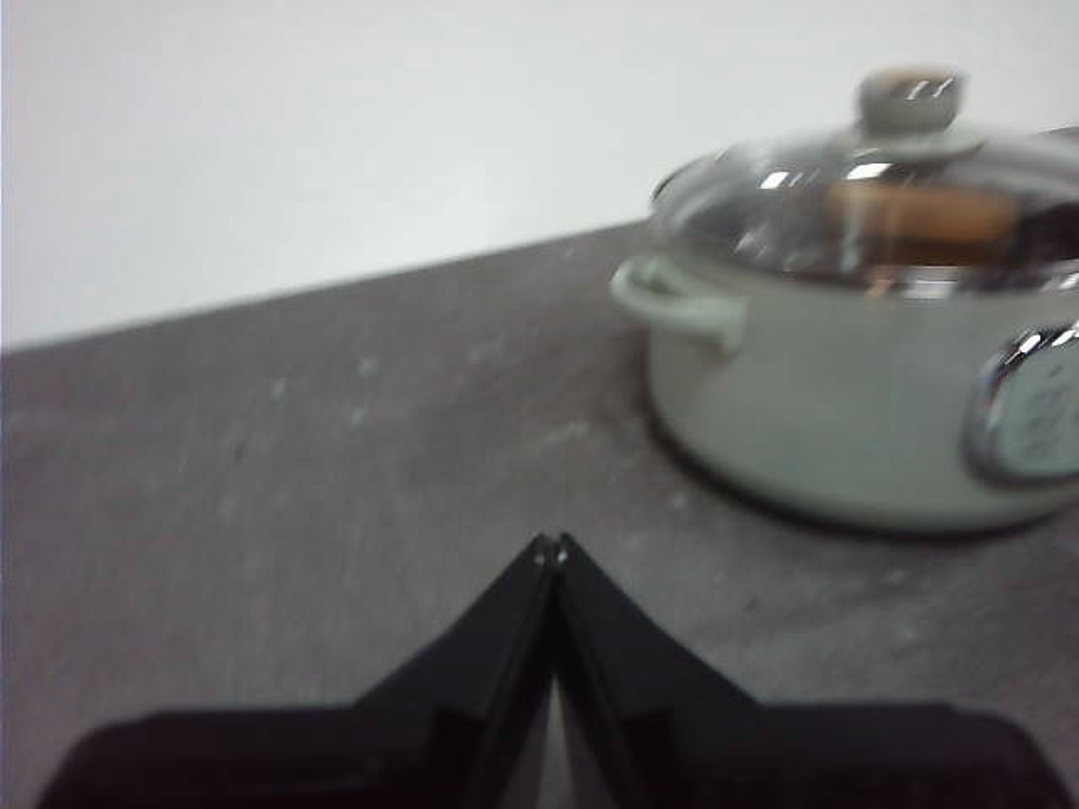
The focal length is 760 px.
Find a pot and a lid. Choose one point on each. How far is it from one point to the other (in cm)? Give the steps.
Pot: pixel (843, 407), depth ~ 32.0 cm
Lid: pixel (877, 177), depth ~ 36.6 cm
Offset across the image ~ 11.4 cm
Depth offset = 36.6 - 32.0 = 4.6 cm
Straight-line distance = sqrt(offset across the image**2 + depth offset**2) = sqrt(11.4**2 + 4.6**2) = 12.3 cm
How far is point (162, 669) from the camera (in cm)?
33.6
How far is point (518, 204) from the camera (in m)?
0.771
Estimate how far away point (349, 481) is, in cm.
44.7
